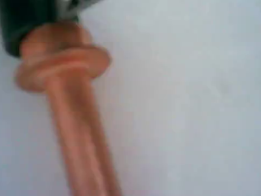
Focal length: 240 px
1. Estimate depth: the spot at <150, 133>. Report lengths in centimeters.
16.7
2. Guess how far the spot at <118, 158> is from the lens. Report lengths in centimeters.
16.5
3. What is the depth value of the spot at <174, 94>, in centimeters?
16.3
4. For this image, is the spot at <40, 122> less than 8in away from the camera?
yes
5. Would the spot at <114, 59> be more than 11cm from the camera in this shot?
yes
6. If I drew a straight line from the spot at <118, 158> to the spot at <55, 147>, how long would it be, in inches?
1.6
